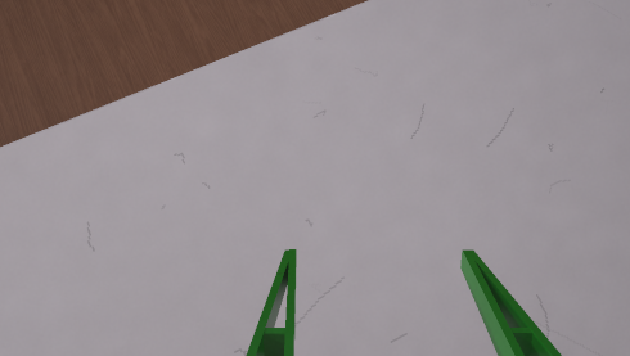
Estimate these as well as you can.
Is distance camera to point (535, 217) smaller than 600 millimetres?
yes
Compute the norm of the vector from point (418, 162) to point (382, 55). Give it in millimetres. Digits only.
55
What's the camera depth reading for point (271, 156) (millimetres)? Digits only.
275
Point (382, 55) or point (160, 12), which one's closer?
point (382, 55)
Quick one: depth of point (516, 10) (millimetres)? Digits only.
305
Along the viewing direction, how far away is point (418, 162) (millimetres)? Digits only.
277
